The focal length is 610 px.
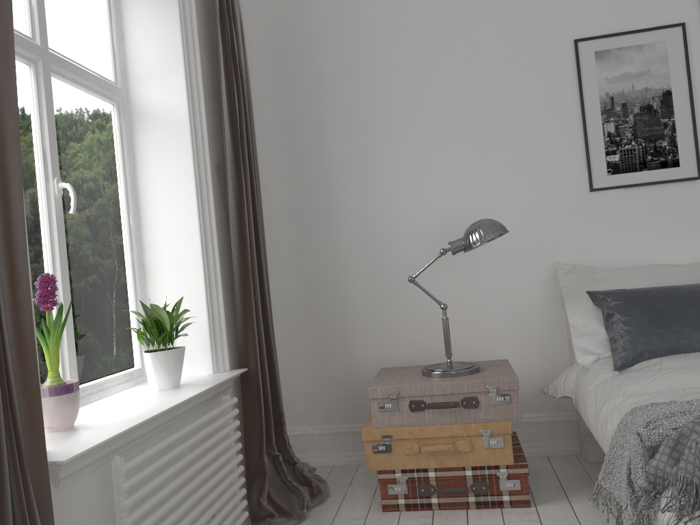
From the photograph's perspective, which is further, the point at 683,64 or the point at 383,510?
the point at 683,64

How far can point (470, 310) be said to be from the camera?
330 centimetres

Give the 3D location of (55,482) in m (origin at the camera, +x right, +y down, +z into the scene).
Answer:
(-0.75, 0.56, 1.54)

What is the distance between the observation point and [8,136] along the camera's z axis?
1369 mm

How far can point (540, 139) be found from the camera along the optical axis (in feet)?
10.6

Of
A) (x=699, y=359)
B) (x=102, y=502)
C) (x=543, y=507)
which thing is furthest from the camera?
(x=543, y=507)

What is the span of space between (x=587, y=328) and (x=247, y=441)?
5.40ft

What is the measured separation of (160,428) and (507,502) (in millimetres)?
1484

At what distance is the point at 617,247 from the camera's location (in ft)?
10.4

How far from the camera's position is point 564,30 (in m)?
3.22

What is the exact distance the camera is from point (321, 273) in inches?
136

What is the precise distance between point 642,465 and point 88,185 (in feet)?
7.17

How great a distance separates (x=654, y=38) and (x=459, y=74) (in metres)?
1.01

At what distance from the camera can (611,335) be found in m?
2.66

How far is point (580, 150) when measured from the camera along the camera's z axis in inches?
126

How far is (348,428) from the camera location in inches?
134

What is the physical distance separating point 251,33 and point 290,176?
2.86ft

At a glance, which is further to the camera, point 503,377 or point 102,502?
point 503,377

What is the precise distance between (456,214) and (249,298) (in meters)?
1.24

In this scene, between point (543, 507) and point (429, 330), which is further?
point (429, 330)

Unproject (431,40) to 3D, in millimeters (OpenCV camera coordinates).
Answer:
(450, -1223, 3341)

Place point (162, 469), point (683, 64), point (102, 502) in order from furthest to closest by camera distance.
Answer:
point (683, 64), point (162, 469), point (102, 502)

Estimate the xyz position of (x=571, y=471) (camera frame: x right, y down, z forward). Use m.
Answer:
(1.07, 1.01, 2.94)
